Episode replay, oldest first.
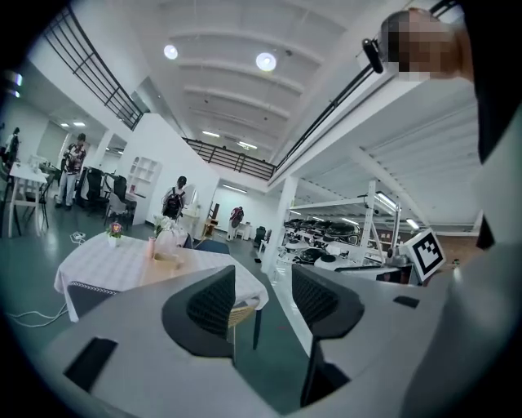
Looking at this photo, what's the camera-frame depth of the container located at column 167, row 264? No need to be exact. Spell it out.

Sixty centimetres.

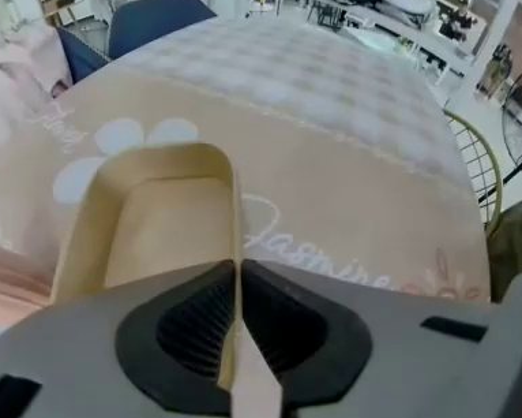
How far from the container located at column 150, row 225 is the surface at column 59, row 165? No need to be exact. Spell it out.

Fifteen centimetres.

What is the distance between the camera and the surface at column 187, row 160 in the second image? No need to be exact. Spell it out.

Sixteen centimetres.

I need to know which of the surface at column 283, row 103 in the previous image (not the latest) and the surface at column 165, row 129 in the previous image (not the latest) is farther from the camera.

The surface at column 283, row 103 in the previous image (not the latest).

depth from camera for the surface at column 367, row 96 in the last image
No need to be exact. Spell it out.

Thirty-one centimetres.

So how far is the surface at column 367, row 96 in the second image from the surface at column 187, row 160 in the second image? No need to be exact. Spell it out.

Thirty-two centimetres.

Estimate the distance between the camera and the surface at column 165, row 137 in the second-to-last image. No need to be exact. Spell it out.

Three hundred centimetres.

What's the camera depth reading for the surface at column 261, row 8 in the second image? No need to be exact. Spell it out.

One hundred fifty centimetres.

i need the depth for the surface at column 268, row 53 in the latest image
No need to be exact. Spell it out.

Thirty-four centimetres.

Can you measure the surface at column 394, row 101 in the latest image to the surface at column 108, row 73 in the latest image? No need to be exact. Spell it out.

Fifty-four centimetres.

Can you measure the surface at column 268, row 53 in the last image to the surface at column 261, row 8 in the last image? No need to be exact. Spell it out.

Two hundred eight centimetres.

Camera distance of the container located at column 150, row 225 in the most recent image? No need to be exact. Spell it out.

Sixteen centimetres.

